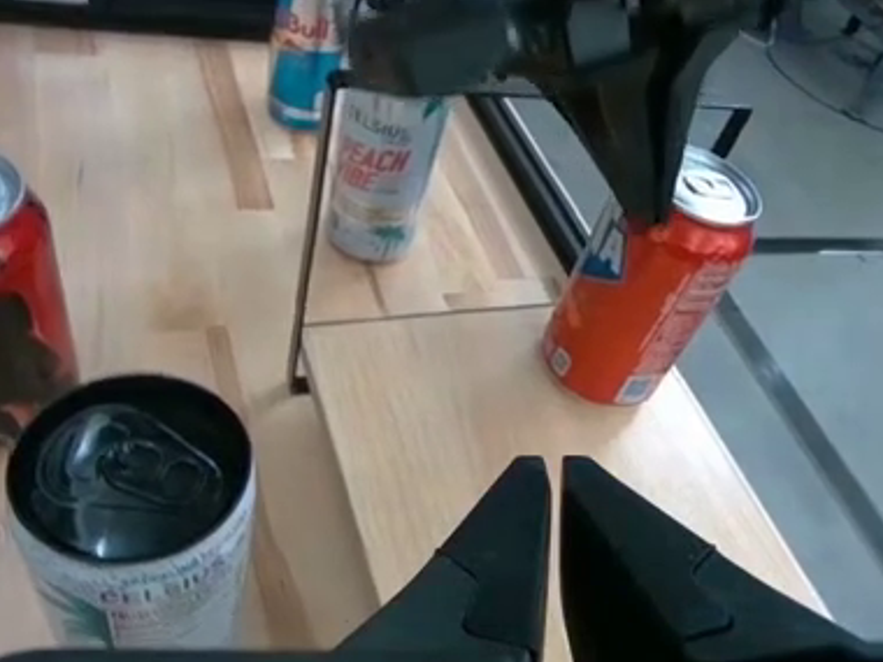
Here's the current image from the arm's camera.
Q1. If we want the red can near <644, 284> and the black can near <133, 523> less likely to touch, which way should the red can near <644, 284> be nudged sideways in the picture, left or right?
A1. right

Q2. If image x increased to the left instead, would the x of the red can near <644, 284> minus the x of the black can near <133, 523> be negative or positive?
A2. negative

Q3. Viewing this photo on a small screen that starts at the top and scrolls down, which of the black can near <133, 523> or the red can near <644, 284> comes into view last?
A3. the black can

